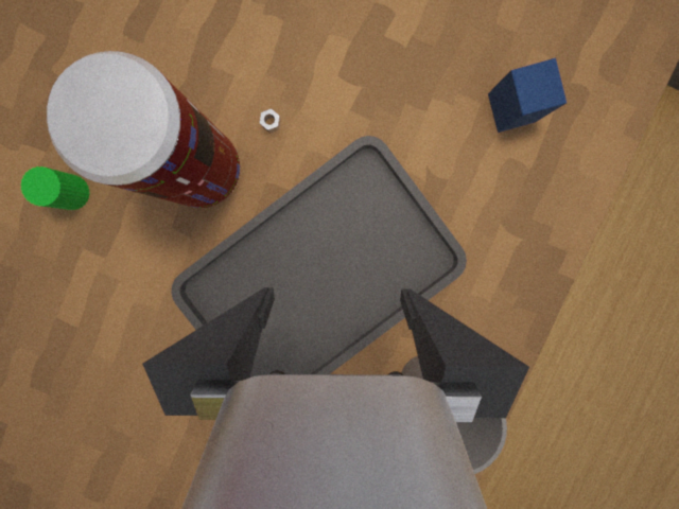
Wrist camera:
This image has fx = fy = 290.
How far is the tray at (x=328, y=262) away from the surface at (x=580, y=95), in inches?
11.1 in
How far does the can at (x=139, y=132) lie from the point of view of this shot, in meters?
0.158 m
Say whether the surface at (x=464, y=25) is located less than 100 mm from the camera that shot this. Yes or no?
no
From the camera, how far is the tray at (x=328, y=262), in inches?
10.6 in
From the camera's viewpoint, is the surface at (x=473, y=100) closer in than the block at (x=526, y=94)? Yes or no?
no
